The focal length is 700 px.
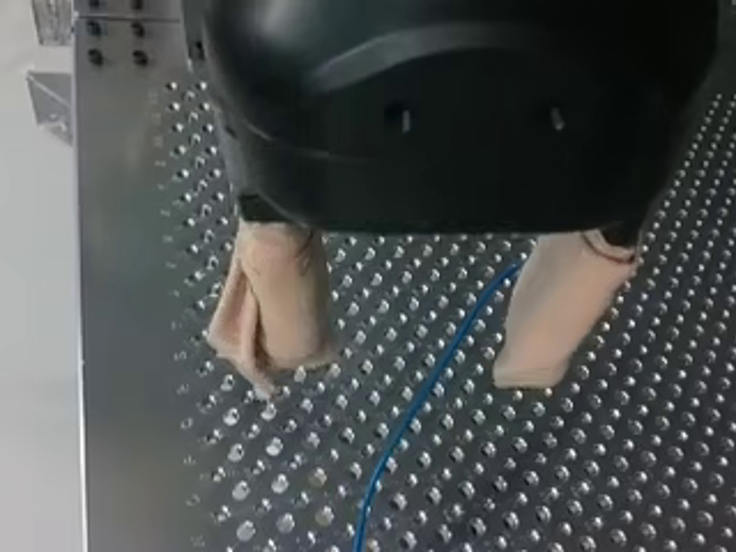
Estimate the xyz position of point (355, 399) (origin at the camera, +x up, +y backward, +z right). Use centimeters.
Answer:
(-7.0, -39.7, -0.7)

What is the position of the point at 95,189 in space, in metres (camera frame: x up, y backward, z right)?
(0.054, -0.444, -0.170)

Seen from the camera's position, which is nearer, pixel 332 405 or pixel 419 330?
pixel 332 405

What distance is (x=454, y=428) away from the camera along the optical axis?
39.9 cm

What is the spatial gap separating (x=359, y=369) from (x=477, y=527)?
10.9cm

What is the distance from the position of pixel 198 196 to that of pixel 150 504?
7.80 inches

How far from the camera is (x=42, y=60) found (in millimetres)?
534

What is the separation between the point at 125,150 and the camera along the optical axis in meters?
0.466

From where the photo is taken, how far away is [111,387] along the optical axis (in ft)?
1.229

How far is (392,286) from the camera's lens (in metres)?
0.446

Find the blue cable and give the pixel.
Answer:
[428, 380]

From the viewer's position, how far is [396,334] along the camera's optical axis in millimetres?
427

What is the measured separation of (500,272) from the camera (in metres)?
0.471

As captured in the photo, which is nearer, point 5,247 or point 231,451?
point 231,451

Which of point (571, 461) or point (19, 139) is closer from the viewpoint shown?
point (571, 461)

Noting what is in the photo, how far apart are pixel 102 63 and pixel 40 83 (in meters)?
0.044

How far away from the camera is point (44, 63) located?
1.755ft

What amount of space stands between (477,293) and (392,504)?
0.153 metres
